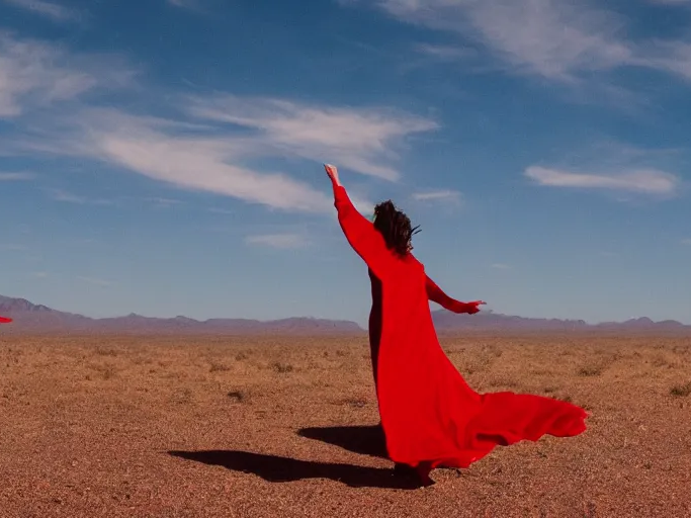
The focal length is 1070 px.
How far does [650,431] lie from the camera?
44.0 feet

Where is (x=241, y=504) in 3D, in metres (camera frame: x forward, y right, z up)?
(8.78, -0.85, -2.01)

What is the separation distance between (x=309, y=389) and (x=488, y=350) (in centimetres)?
2350

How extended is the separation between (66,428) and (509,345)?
139 feet

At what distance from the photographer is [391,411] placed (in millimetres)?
8710

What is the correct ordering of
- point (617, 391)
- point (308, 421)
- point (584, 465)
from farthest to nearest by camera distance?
point (617, 391), point (308, 421), point (584, 465)

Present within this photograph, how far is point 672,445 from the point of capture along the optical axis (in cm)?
1217

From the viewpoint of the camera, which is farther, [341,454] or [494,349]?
[494,349]

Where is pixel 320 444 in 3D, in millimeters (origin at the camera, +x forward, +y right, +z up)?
(12337, -291, -2139)

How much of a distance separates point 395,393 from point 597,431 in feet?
18.1

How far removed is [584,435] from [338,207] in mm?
5641

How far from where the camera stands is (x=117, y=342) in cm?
6258

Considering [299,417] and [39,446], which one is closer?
[39,446]

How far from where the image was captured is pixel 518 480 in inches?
389

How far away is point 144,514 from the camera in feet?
27.5

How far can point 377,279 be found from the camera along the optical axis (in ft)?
29.4

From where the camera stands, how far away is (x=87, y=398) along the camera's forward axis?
17.2 metres

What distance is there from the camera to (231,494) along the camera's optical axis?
9.17 metres

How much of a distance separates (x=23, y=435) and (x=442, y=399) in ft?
20.0

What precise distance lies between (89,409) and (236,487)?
22.1 ft

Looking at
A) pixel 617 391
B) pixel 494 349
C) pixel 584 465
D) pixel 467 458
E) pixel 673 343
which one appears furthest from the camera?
pixel 673 343

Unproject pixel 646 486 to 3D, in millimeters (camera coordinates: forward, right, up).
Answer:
(9647, 2719, -2048)

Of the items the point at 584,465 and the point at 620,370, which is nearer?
the point at 584,465
